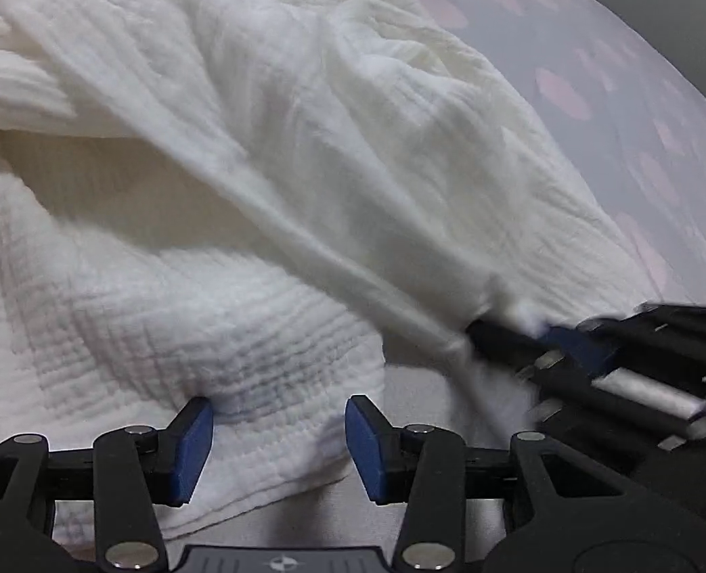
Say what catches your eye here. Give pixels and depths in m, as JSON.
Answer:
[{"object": "bed", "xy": [685, 120], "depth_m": 0.729}, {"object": "white garment", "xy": [90, 120], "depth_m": 0.118}]

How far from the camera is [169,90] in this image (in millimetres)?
128

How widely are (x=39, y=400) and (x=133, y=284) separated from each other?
45 mm

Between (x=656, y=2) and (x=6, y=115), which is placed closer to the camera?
(x=6, y=115)

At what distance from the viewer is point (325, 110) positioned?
14.5 centimetres

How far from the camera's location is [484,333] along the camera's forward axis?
18.9cm

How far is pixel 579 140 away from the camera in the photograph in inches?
15.35

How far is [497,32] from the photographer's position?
44.4cm

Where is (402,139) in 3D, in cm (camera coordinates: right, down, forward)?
(1.8, -5.1, 16.8)

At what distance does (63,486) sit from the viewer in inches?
2.94

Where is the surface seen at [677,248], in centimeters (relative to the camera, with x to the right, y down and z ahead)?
(30.8, -3.2, 39.0)

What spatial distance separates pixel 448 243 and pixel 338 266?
0.039 m

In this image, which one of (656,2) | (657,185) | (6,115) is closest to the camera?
(6,115)

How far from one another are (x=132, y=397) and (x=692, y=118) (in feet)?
3.473

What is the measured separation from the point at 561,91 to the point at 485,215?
0.332 meters

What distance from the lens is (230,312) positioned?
0.131 metres

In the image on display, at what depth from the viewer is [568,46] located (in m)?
0.551

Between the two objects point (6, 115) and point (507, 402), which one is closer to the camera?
point (6, 115)
